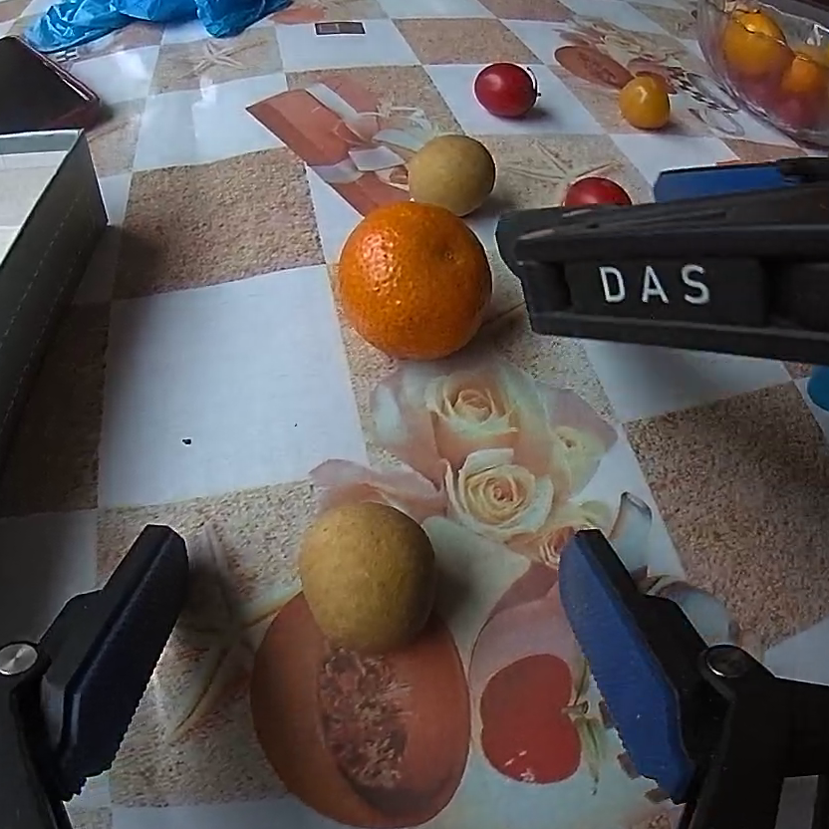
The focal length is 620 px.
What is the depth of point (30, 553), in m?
0.120
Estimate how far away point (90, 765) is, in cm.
6.3
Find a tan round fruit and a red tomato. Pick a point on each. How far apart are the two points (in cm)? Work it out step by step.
Tan round fruit: at (368, 581), depth ~ 9.9 cm
Red tomato: at (528, 733), depth ~ 10.1 cm
Offset in the image plane ~ 4.6 cm
Depth offset = 10.1 - 9.9 = 0.2 cm
Total distance = sqrt(offset in the image plane**2 + depth offset**2) = sqrt(4.6**2 + 0.2**2) = 4.6 cm
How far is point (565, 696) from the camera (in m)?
0.106
